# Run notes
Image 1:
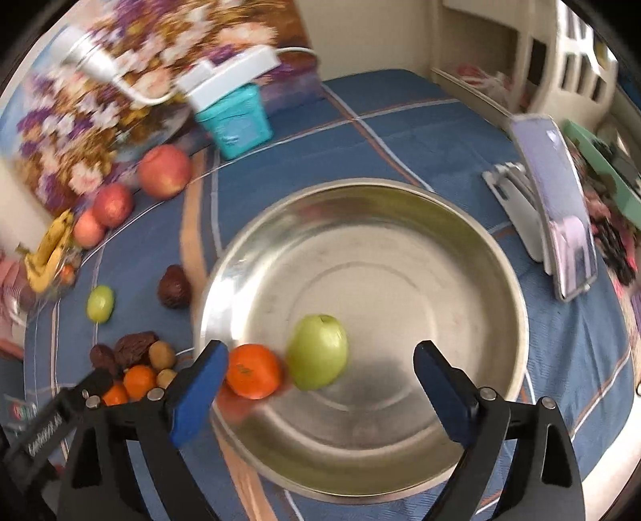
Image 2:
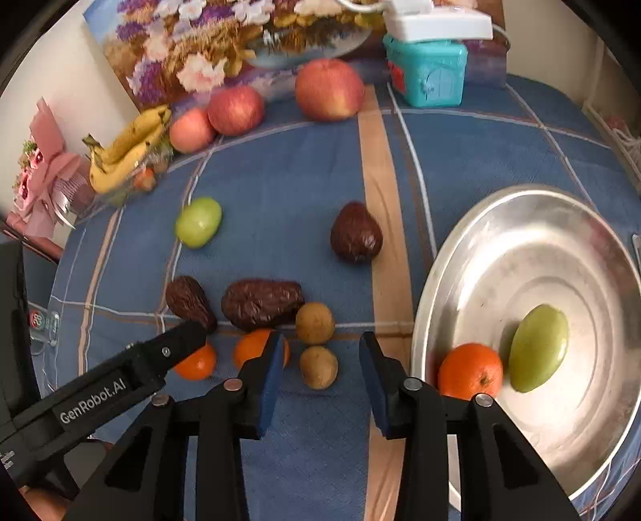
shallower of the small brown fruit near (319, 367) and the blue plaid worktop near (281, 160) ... small brown fruit
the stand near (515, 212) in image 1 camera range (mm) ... 178
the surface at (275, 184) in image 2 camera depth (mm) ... 213
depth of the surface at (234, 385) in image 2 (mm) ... 74
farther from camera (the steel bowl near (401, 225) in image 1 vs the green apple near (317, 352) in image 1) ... steel bowl
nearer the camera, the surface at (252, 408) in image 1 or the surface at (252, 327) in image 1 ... surface at (252, 408) in image 1
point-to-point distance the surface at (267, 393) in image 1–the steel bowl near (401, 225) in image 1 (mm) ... 163
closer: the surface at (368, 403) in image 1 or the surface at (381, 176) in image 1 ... surface at (368, 403) in image 1
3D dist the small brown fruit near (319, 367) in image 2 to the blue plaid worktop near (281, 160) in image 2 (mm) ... 193
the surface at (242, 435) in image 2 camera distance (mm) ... 62
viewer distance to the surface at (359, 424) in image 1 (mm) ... 146
